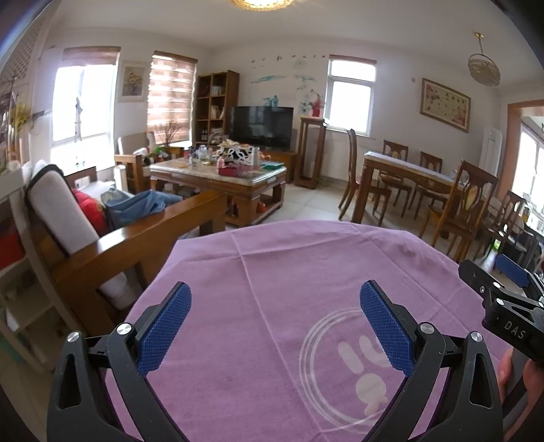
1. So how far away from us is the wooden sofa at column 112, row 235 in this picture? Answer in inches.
25.0 in
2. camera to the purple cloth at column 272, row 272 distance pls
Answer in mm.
326 mm
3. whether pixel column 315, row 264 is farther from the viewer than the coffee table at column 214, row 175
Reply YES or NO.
NO
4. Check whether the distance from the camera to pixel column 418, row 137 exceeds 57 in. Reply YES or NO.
YES
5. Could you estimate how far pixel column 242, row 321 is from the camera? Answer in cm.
23.7 cm
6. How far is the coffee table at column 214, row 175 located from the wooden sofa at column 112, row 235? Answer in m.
1.397 m
